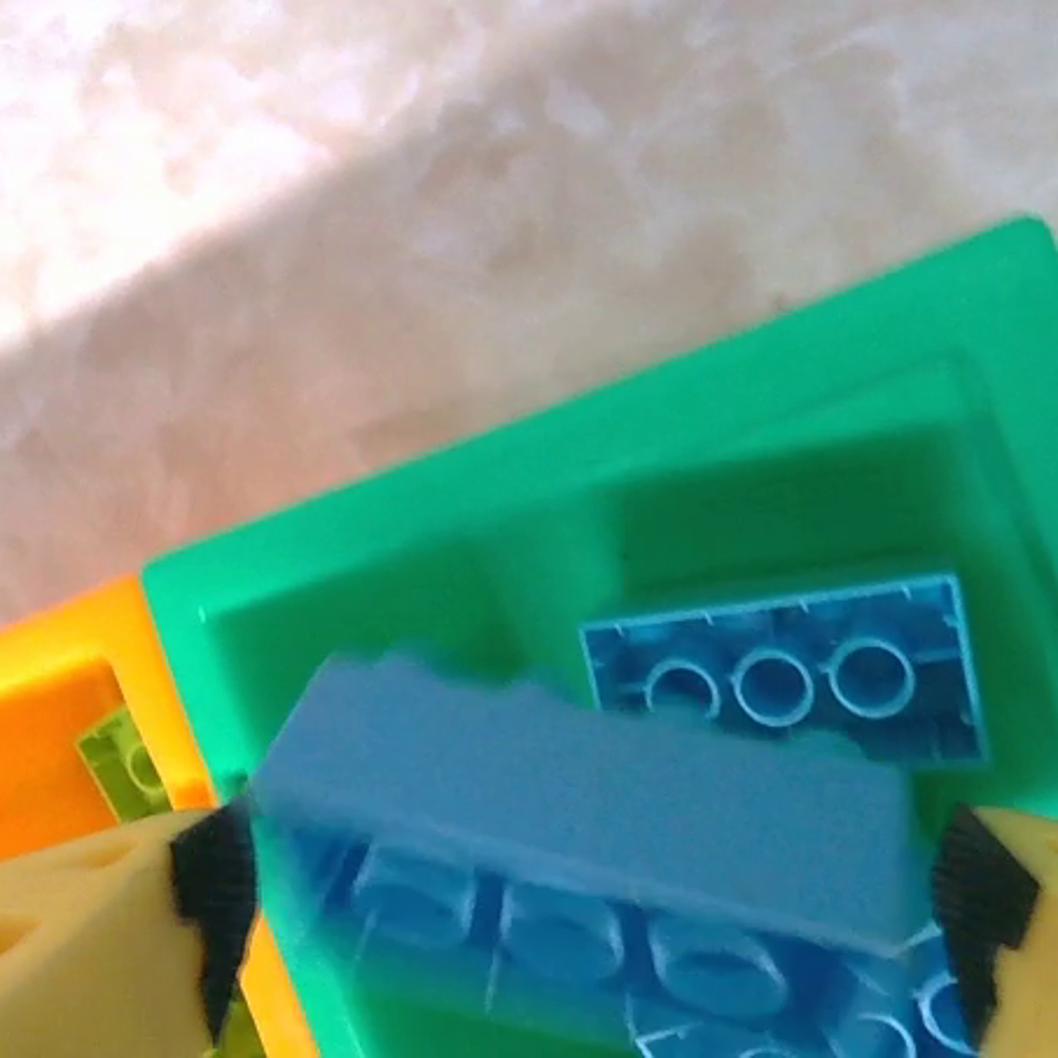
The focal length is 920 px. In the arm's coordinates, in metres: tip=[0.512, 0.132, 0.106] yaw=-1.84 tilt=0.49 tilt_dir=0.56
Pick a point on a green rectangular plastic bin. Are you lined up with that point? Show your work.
Green rectangular plastic bin: pixel (657, 440)
Going straight down, the gripper lands at: (737, 668)
Gap right in the image ≈ 0.003 m
Gap up in the image ≈ 0.041 m
Image right, in the arm's axes = (cos(yaw), sin(yaw)) = (cos(-1.84), sin(-1.84)) = (-0.266, -0.964)
Image up, in the arm's axes = (-sin(yaw), cos(yaw)) = (0.964, -0.266)
Move = gap right * image right + gap up * image up = 0.003 * (-0.266, -0.964) + 0.041 * (0.964, -0.266) = (0.039, -0.014) m
New position = tip + move = (0.512, 0.132) + (0.039, -0.014) = (0.551, 0.118) m
Length of the move = sqrt(0.039^2 + (-0.014)^2) = 0.041 m
Lined up (within 0.02 m)? 0.041 >= 0.02, so no
